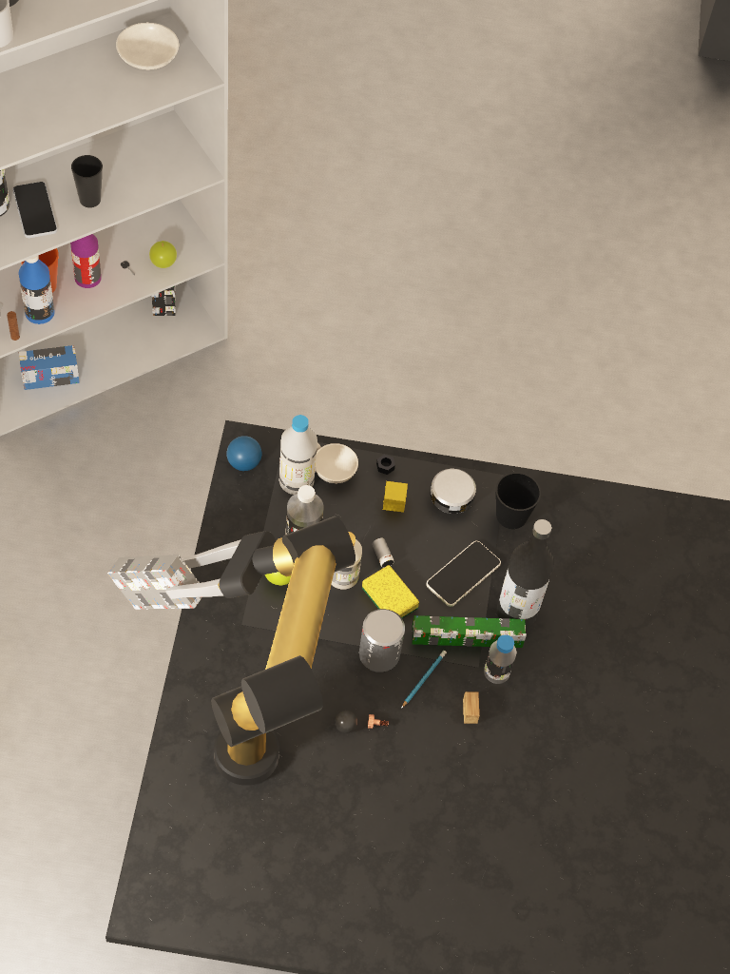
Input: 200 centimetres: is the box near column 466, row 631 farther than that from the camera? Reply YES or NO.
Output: YES
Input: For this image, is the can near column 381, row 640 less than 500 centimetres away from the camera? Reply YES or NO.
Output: YES
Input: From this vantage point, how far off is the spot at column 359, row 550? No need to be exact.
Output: The camera is 306 centimetres from the spot at column 359, row 550.
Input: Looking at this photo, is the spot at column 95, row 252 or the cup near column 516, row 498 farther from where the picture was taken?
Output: The spot at column 95, row 252.
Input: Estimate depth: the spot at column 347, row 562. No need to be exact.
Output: I'd estimate 277 centimetres.
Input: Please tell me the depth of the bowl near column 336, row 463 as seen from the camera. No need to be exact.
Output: Approximately 327 centimetres.
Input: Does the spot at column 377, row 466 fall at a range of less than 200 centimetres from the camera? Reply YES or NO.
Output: NO
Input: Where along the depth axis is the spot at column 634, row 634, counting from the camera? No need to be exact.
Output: 312 centimetres.
